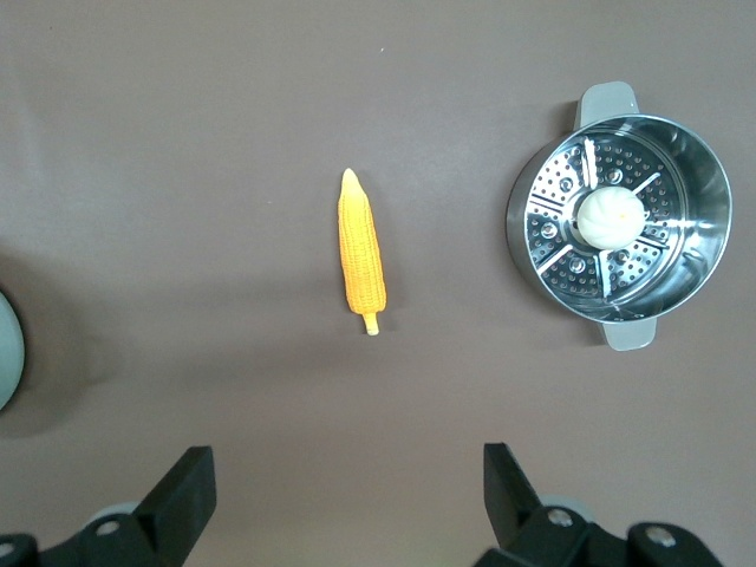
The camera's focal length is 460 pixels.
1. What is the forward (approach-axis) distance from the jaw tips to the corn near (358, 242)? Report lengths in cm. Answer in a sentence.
Projected onto the approach axis, the distance from the fingertips to the corn near (358, 242) comes to 40.2 centimetres.
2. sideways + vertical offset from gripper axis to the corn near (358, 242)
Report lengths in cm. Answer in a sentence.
The alignment correction needed for the corn near (358, 242) in the end effector's frame is 1.3 centimetres left and 6.5 centimetres up.
